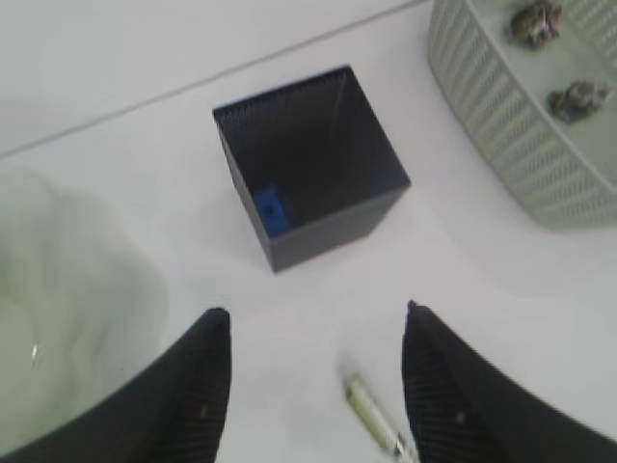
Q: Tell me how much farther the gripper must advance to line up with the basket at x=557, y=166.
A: 15.6 cm
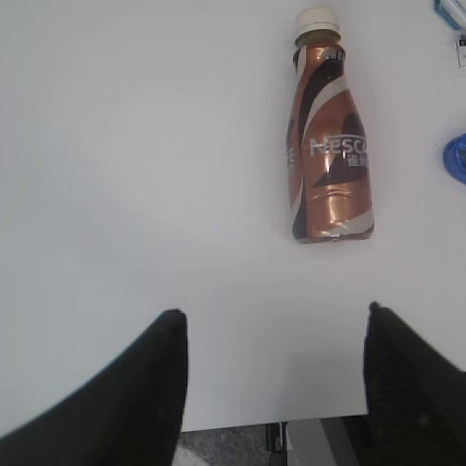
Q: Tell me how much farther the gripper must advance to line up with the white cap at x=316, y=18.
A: 26.1 cm
